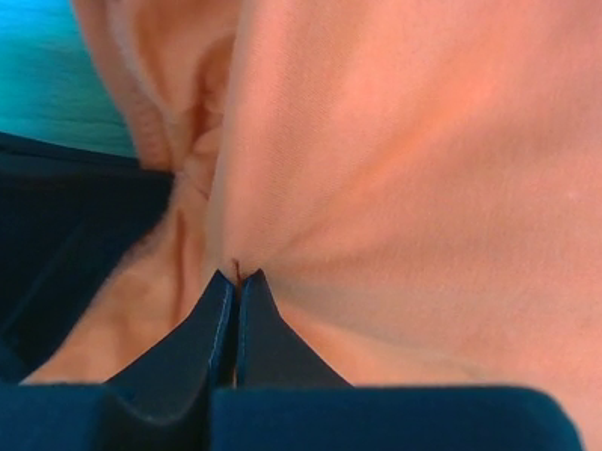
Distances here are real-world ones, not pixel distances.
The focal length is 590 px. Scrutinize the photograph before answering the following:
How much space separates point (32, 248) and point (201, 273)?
5.8 cm

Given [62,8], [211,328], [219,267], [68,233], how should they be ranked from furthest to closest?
[62,8], [68,233], [219,267], [211,328]

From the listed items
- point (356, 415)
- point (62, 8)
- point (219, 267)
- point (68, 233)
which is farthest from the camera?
point (62, 8)

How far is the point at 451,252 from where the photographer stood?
0.580ft

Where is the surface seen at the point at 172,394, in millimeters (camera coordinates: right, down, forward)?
(-16, 22, 75)

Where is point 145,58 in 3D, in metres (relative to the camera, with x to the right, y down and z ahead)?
(-0.047, -0.050, 0.174)

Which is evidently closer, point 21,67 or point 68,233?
point 68,233

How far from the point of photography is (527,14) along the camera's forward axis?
0.571 feet

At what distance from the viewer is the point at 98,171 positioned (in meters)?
0.168

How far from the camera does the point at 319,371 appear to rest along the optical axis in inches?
3.39

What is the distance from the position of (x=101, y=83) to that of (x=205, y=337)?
5.20 inches

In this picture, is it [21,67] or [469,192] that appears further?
[21,67]

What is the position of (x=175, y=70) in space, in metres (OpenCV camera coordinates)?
(-0.039, -0.048, 0.179)

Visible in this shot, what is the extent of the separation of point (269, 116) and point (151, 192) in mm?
71

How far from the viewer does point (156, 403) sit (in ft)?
0.236

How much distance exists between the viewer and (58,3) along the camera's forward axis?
0.191m

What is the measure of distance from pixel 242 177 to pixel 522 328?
106 mm

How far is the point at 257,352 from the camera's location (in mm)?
93

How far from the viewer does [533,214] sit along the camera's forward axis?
180 millimetres

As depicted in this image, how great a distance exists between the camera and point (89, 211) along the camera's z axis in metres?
0.170

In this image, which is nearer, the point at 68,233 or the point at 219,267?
the point at 219,267

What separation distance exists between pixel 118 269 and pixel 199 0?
9.6 cm
